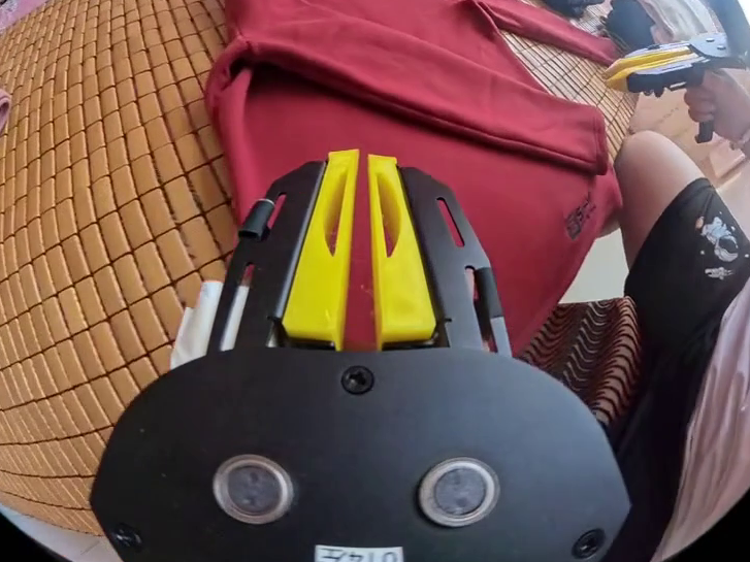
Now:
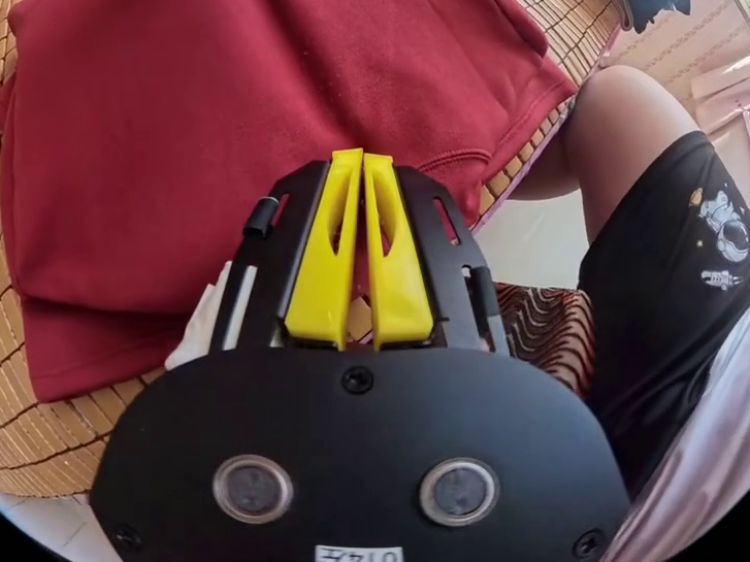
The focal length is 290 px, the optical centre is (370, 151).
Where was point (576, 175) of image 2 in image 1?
[617, 219]
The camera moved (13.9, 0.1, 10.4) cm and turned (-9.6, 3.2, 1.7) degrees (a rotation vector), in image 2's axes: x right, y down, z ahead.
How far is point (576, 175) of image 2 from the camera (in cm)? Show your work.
Match in image 1: (617, 219)
Lens distortion: too large to triangulate
Depth by eye ≈ 33.1 cm
